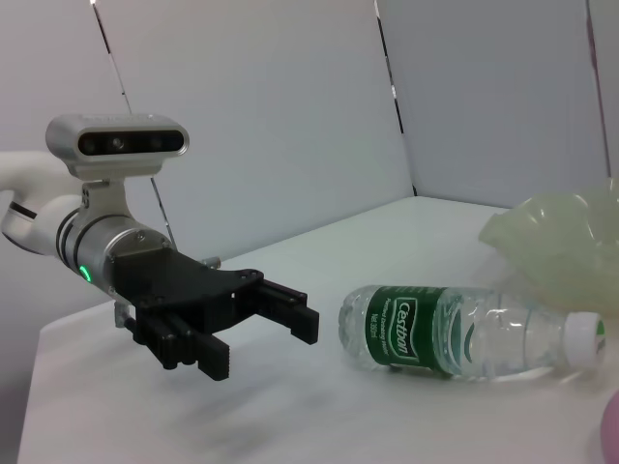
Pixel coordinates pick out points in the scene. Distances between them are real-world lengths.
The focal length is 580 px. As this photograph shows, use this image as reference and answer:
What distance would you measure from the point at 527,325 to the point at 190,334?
0.684ft

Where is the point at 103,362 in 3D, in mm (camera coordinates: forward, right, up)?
(604, -217, -132)

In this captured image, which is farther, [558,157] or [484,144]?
[484,144]

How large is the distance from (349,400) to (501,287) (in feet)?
0.669

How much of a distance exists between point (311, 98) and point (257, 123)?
9.3 cm

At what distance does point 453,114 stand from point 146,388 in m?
0.541

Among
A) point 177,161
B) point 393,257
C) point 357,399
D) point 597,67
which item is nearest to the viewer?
point 357,399

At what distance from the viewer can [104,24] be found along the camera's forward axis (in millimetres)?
773

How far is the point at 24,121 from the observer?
76.1cm

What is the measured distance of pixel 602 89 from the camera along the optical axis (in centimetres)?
58.1

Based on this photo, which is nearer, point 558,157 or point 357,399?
point 357,399

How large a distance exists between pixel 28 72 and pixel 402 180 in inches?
22.33

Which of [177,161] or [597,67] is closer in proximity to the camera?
[597,67]

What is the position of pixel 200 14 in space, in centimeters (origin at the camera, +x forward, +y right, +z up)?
(81.4, -15.9, 30.2)

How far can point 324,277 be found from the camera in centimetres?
69.2

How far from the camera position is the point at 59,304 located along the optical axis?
80.3 centimetres

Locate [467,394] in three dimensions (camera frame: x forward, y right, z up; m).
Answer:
(0.391, 0.101, -0.107)

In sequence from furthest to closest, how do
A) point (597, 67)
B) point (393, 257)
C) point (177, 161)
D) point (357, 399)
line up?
point (177, 161)
point (393, 257)
point (597, 67)
point (357, 399)

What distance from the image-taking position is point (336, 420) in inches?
15.68

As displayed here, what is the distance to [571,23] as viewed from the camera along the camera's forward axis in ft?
1.927

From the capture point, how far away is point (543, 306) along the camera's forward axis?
18.81 inches

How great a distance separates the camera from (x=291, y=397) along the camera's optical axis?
1.447ft

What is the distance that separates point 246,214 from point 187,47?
25.0cm
